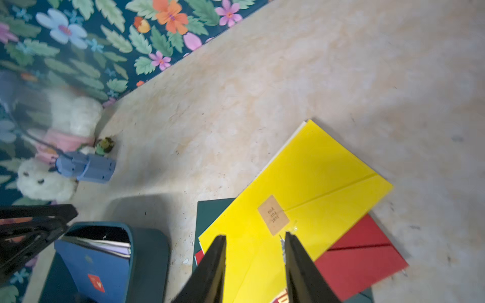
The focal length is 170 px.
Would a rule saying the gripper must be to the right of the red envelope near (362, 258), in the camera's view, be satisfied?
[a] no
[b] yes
a
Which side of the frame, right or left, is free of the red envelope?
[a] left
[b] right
a
